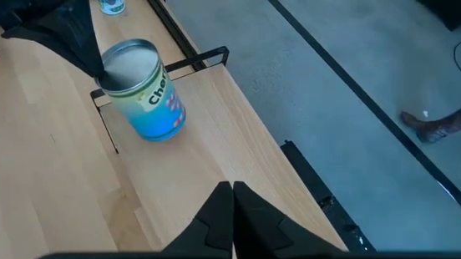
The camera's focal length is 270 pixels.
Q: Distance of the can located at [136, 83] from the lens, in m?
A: Roughly 0.256m.
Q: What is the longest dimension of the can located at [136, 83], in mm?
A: It's about 117mm long.
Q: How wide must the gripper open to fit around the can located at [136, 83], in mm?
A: About 62mm across.
